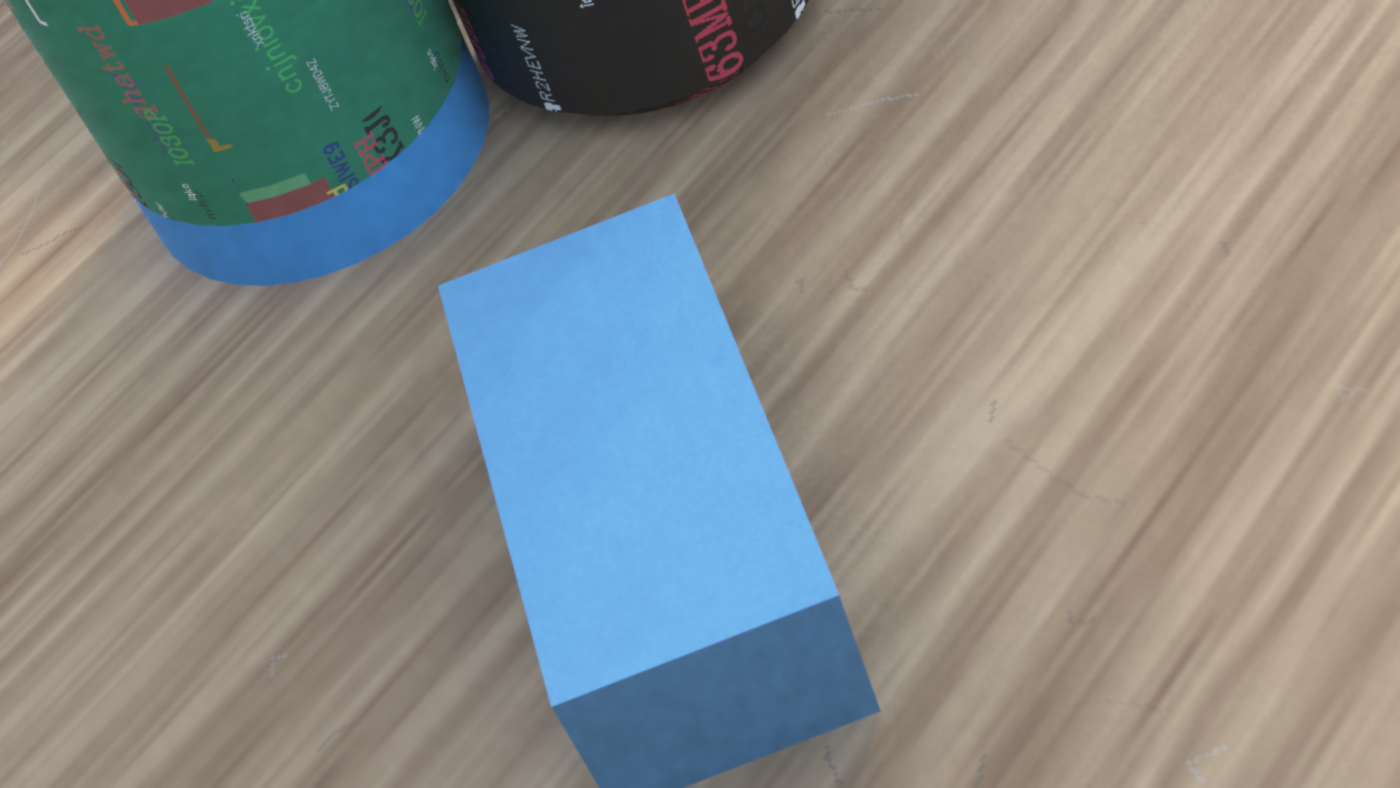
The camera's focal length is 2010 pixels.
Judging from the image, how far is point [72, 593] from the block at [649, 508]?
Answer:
10.6 centimetres
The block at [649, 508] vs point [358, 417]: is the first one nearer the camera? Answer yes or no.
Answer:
Yes
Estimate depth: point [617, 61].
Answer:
33.2 centimetres
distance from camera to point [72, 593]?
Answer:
31.0 centimetres
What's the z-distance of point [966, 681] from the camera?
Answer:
26.0 centimetres
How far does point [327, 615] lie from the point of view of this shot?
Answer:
29.4 centimetres
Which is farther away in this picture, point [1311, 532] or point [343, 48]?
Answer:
Point [343, 48]
